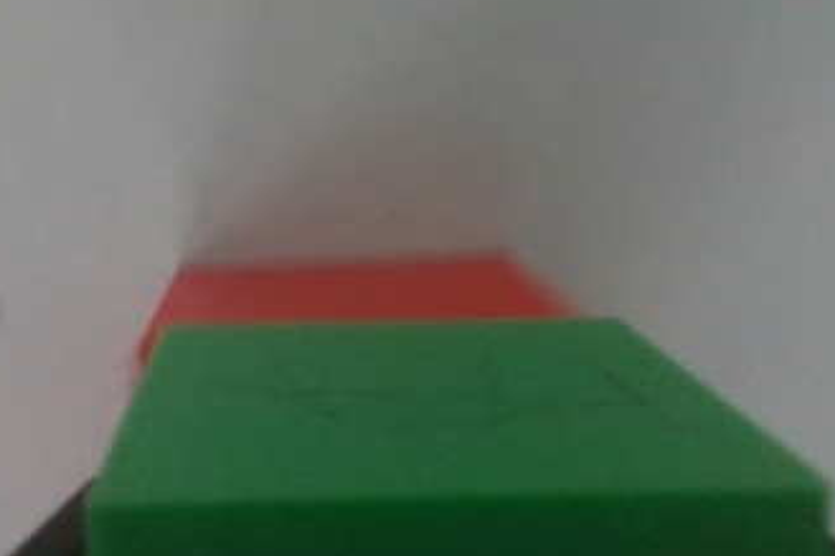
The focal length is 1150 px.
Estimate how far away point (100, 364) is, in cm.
17.2
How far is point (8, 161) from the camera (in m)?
0.164
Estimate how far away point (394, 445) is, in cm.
9.8
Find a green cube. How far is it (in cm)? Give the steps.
Pixel: (450, 496)
Edge pixels: (87, 515), (826, 515)
Span in the image = 826 - 87 = 739 px
Real span ~ 5.8 cm
Distance = focal length * real span / span in the image = 1150 * 5.8 / 739 = 9.0 cm
